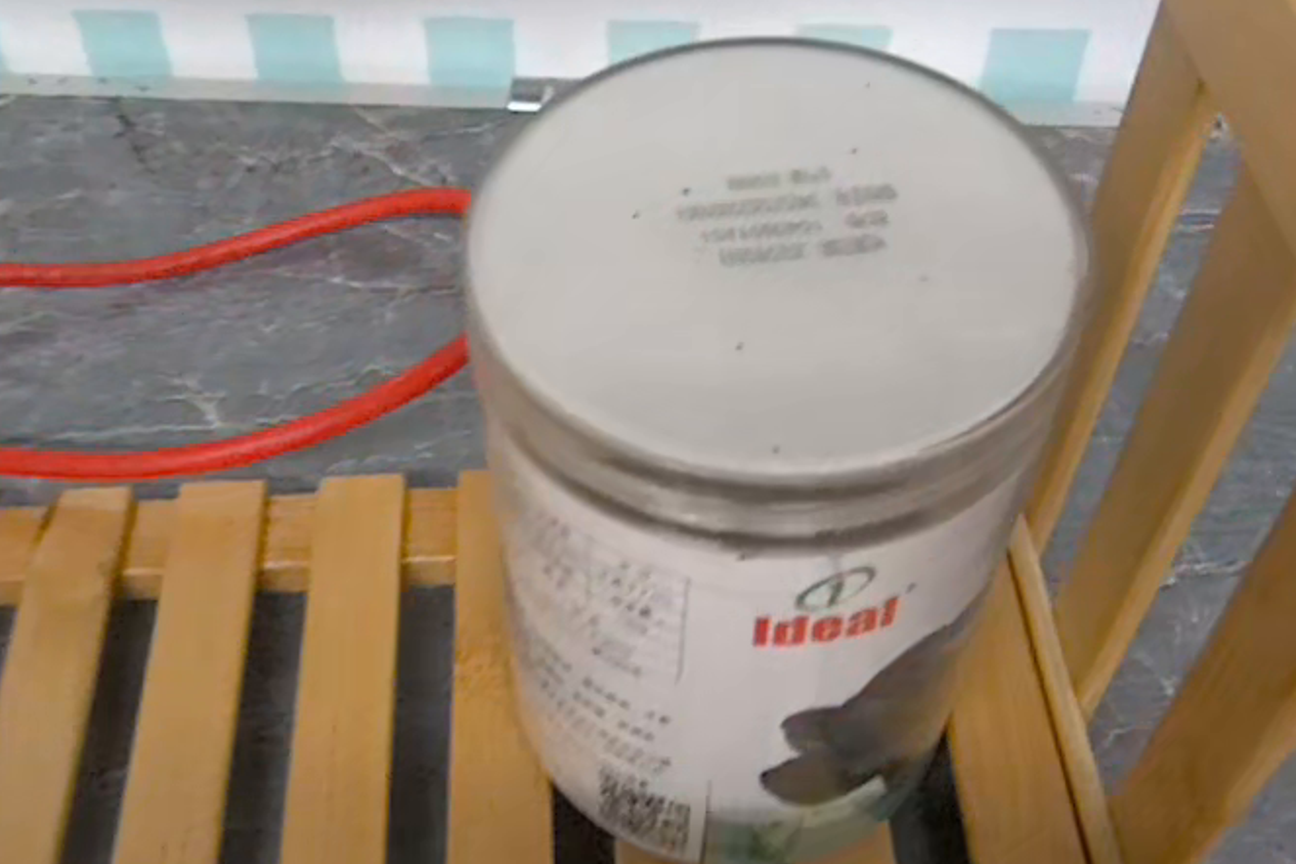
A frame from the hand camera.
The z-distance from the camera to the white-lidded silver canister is 185 mm.
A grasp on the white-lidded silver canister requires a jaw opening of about 77 mm.
